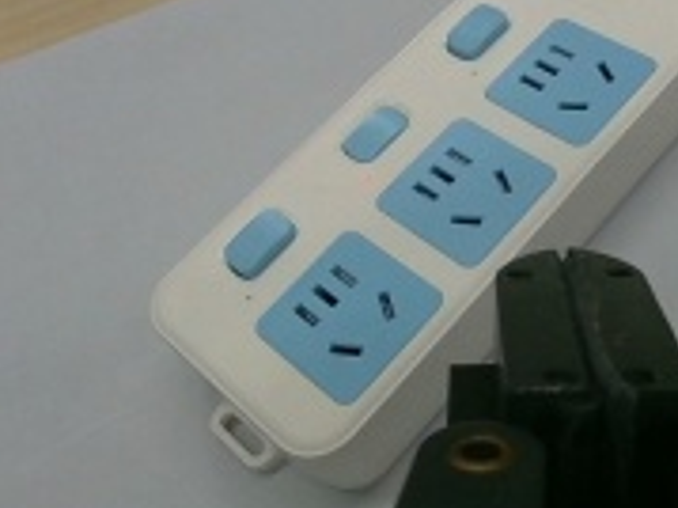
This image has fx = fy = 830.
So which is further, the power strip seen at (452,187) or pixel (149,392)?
That's pixel (149,392).
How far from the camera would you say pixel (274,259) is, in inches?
Pixel (274,259) sits about 8.3 in away.
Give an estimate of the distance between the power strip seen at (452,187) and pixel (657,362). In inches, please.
About 4.9 in.
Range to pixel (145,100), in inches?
Its depth is about 11.9 in.
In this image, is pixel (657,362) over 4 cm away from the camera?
yes
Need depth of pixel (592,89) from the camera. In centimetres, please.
Roughly 20.4 cm.
